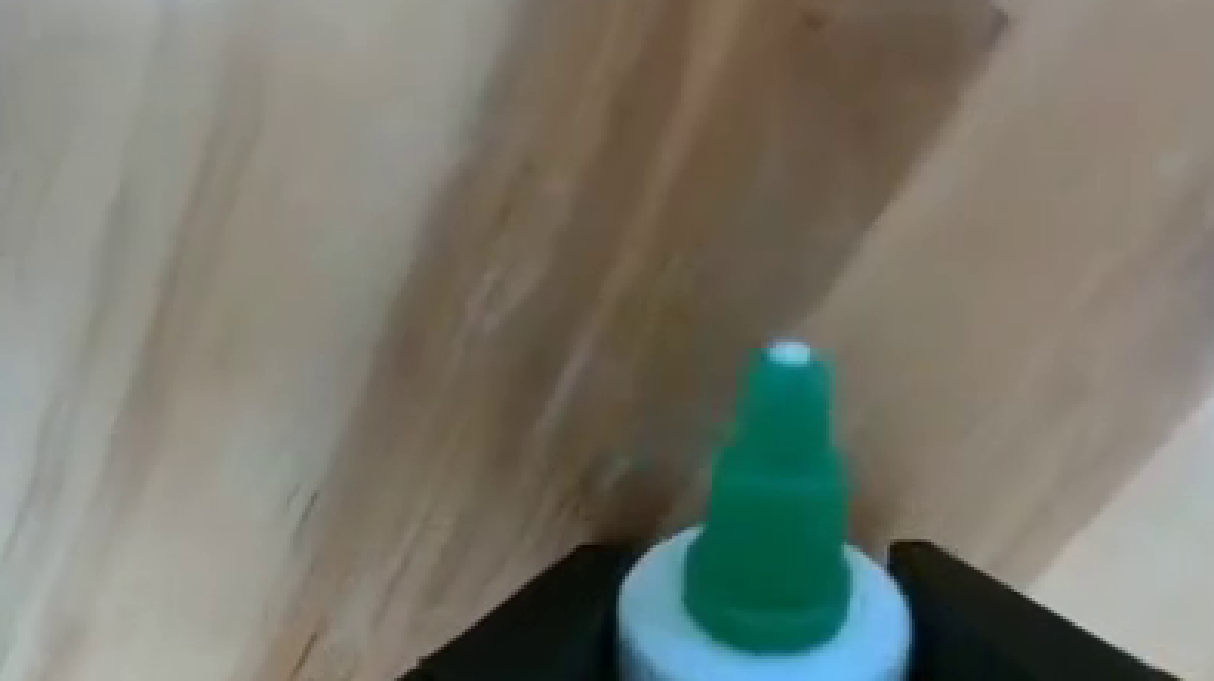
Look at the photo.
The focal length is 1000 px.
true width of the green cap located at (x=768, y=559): 1.2 cm
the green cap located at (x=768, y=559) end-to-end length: 2.6 cm
